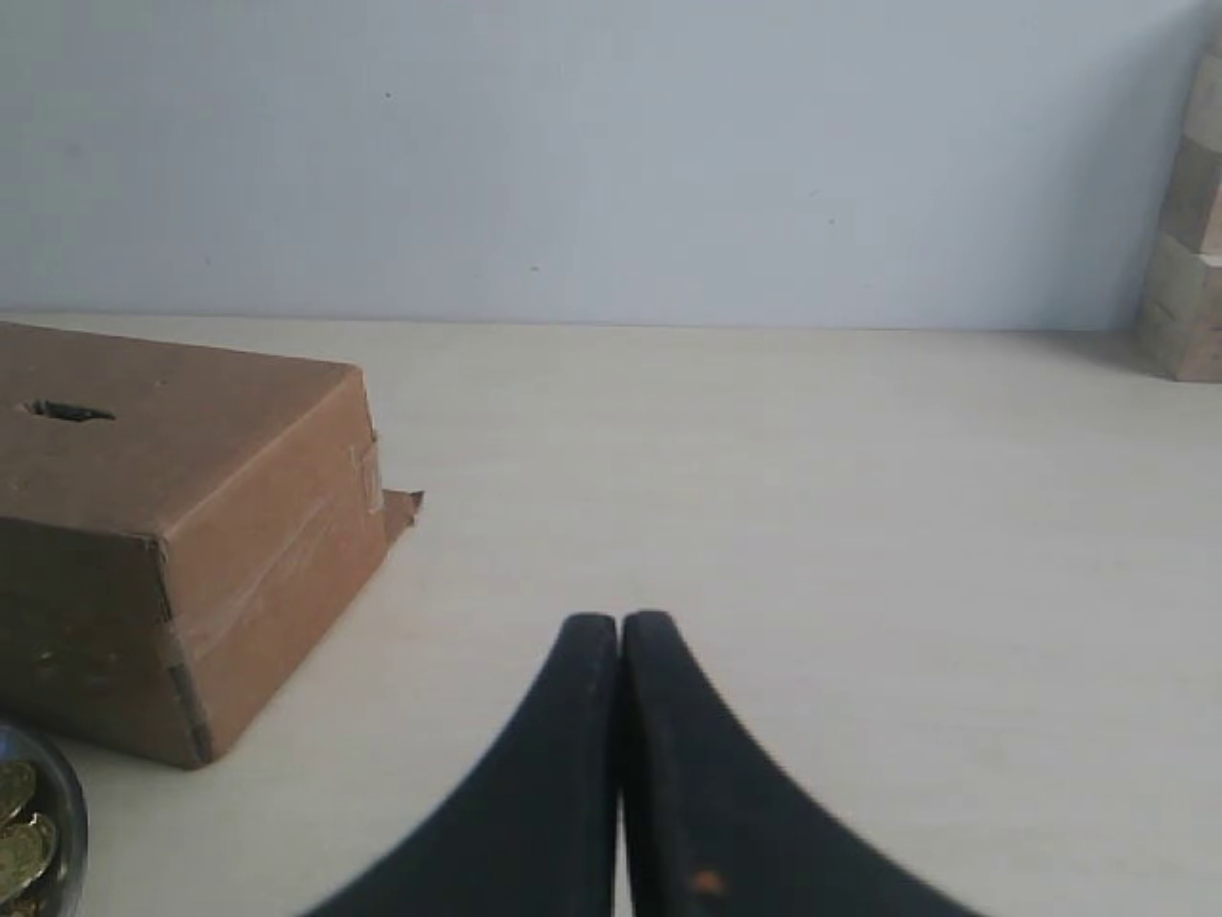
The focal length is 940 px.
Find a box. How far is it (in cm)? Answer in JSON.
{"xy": [182, 526], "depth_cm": 30.9}
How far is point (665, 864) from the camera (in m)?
0.07
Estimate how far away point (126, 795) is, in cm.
34.0
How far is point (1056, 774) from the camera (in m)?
0.34
